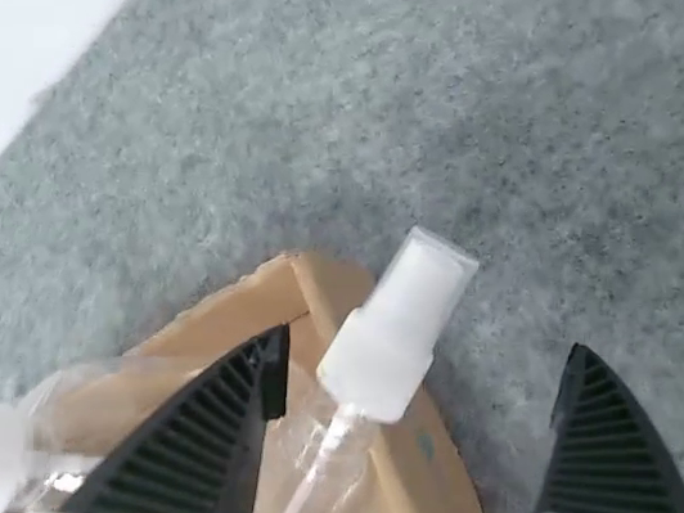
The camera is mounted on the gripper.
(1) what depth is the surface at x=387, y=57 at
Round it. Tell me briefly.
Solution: Somewhere near 24 cm.
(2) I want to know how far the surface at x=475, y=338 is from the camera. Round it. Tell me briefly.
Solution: About 21 cm from the camera.
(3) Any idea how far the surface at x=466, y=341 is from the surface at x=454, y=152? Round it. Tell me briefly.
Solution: About 7 cm.
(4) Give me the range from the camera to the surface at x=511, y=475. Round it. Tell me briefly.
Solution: Approximately 20 cm.
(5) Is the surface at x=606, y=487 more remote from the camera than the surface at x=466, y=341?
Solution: nope
